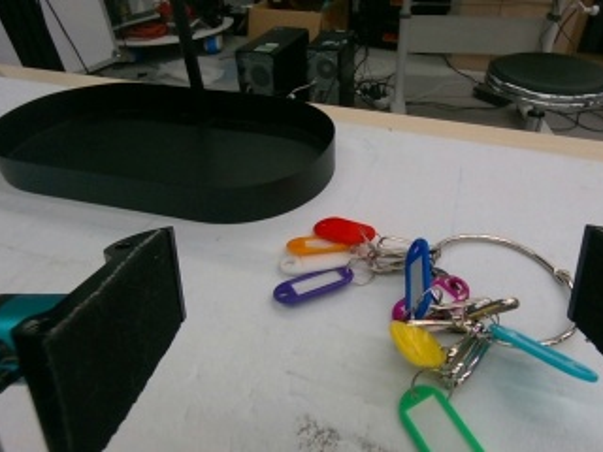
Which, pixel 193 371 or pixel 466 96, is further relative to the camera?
pixel 466 96

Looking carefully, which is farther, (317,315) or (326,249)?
(326,249)

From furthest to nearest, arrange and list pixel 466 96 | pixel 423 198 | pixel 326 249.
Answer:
pixel 466 96
pixel 423 198
pixel 326 249

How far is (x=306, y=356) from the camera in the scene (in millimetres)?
203

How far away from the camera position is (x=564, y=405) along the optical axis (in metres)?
0.174

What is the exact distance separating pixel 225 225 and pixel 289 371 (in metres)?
0.122

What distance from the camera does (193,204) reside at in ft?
0.919

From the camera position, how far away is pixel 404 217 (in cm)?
28.2

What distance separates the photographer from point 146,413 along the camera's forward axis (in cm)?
18.6

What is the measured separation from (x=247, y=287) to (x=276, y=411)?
0.255 ft

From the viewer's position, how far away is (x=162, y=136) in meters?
0.390

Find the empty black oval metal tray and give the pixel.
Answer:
(159, 157)

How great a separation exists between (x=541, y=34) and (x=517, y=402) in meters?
1.775

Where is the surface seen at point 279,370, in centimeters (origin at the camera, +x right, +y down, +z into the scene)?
(-1.0, 7.0, 19.8)

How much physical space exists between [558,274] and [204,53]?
2934 mm

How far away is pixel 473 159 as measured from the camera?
33.8cm

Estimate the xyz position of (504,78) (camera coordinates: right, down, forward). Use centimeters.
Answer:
(50.1, -36.6, 97.4)

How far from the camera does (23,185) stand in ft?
1.075
